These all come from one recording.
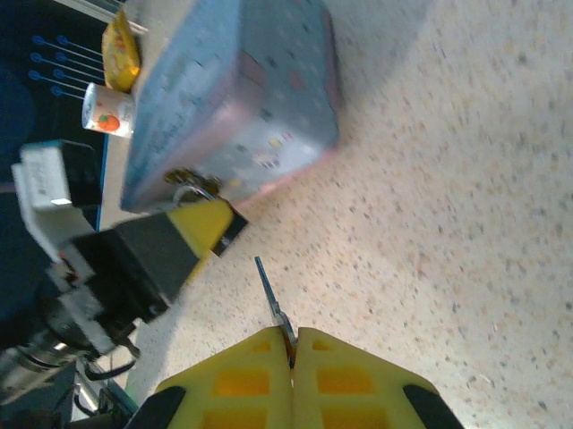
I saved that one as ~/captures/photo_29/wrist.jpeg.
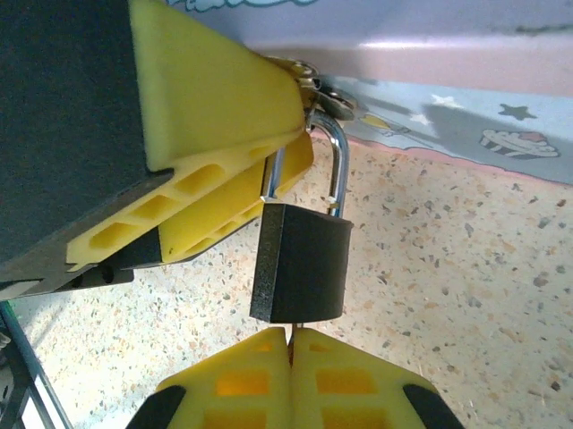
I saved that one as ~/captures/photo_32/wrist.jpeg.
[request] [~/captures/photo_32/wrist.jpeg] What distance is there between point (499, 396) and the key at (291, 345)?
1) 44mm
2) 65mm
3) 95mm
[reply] 2
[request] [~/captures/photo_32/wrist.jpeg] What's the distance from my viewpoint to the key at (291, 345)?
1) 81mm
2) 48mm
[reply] 1
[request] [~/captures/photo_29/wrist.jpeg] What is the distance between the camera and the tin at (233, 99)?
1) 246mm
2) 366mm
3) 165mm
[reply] 3
